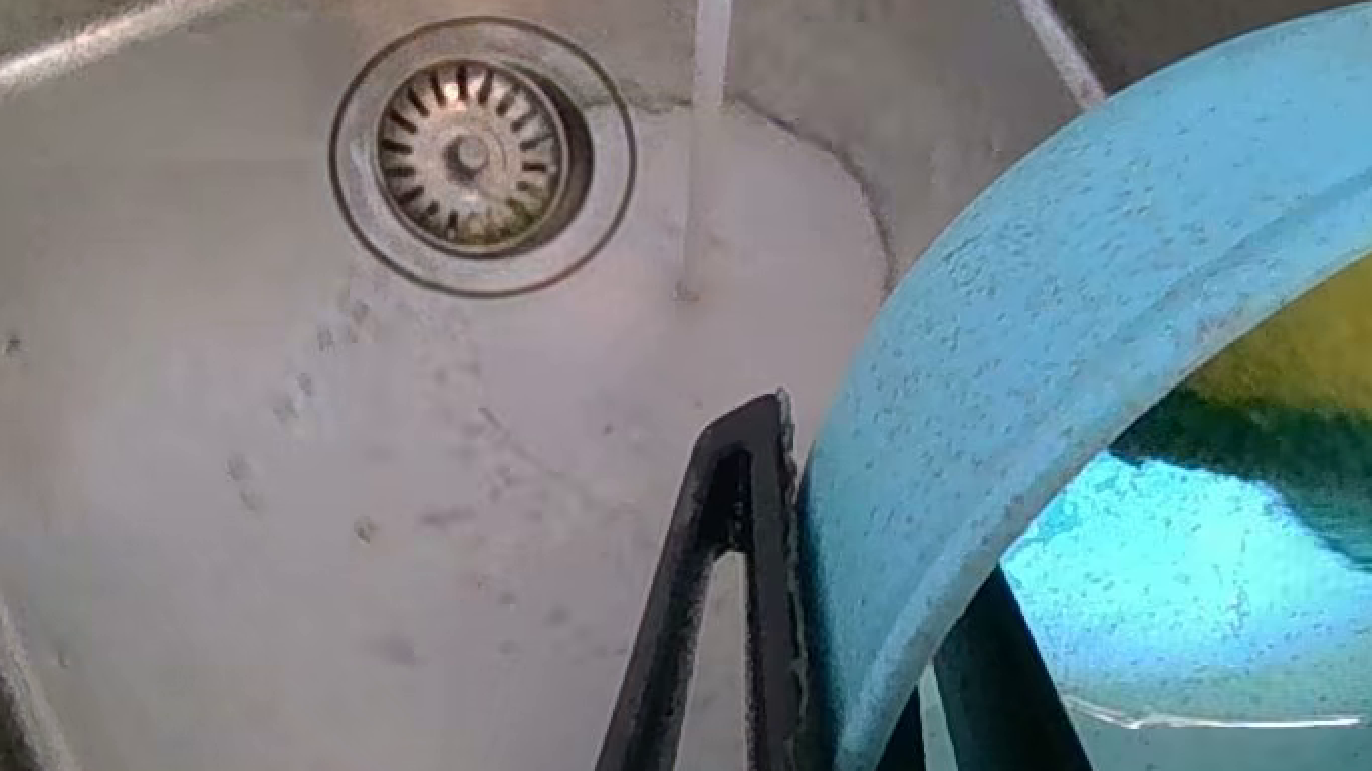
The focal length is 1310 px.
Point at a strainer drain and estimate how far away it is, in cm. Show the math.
Pixel: (479, 129)
Endpoints: (332, 156), (631, 156)
Size in the image = 631 - 332 = 299 px
True size ≈ 11.7 cm
Distance = focal length · true size / size in the image = 1310 · 11.7 / 299 = 51.3 cm
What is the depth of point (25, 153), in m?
0.497
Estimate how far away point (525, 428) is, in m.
0.492
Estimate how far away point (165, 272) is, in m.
0.493
